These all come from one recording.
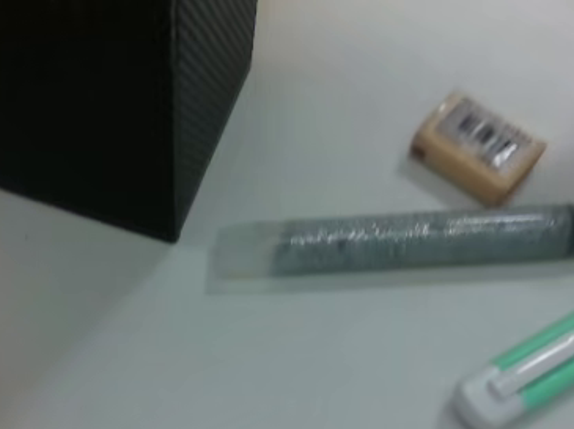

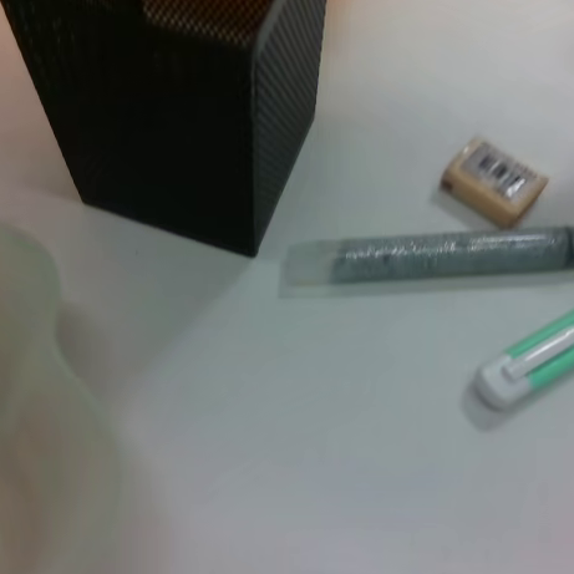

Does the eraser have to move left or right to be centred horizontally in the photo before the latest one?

left

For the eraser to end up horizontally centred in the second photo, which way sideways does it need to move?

left

